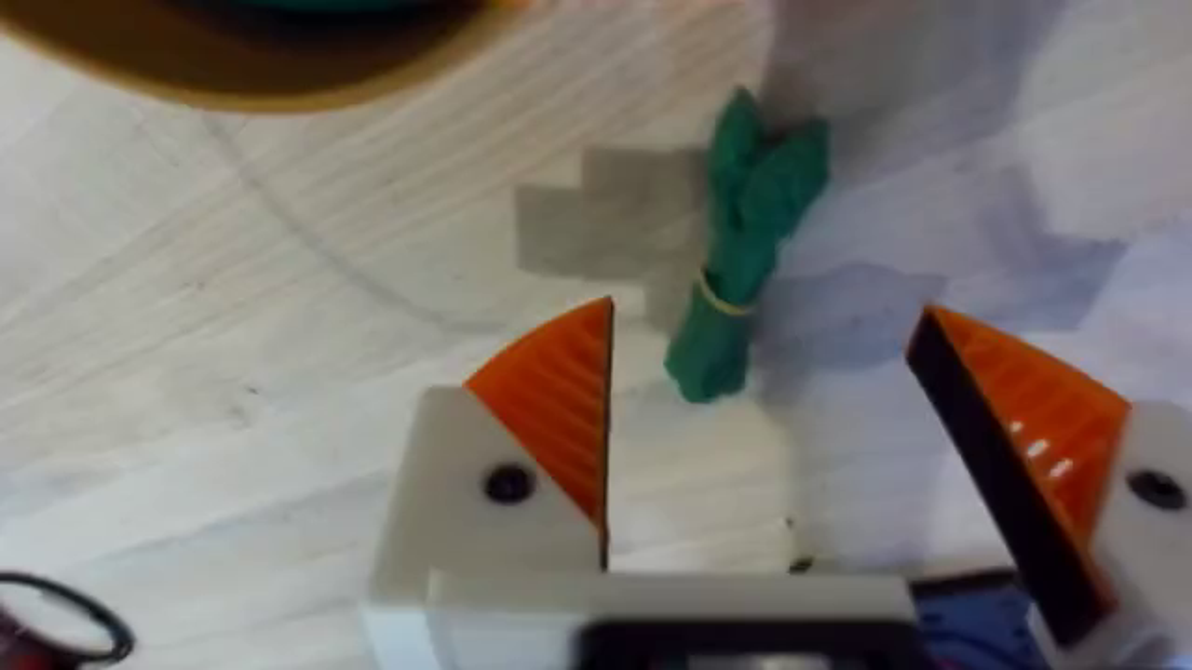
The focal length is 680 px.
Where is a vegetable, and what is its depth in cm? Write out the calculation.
Pixel: (740, 252)
Opposite edges: (700, 402), (778, 132)
Size in pixels = sqrt((778 - 700)^2 + (402 - 132)^2) = 281 px
True size ≈ 8.7 cm
Distance = focal length * true size / size in pixels = 680 * 8.7 / 281 = 21.1 cm
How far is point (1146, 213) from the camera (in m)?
0.194
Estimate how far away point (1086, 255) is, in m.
0.203
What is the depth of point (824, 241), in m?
0.214
